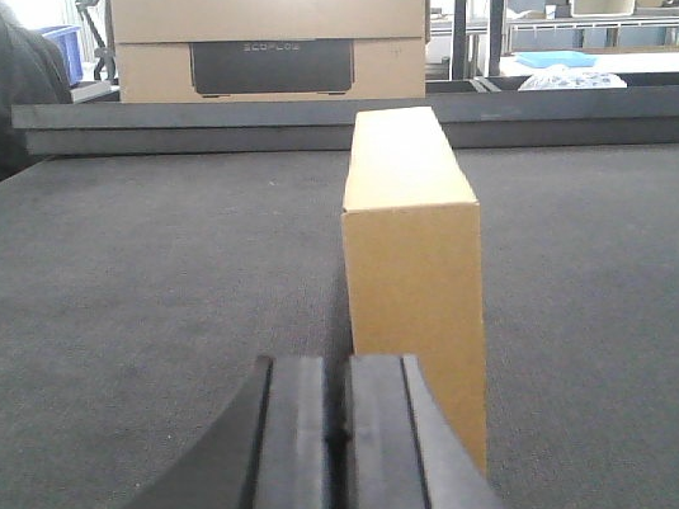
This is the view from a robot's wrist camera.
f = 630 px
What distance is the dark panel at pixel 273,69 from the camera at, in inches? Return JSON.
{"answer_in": 37.8}
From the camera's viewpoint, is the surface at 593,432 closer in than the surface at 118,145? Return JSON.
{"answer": true}
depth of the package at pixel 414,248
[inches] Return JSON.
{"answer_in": 9.3}
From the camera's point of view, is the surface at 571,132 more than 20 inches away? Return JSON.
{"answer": true}
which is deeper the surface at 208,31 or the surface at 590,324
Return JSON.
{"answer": "surface at 208,31"}
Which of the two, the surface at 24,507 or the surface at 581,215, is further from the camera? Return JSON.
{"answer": "surface at 581,215"}
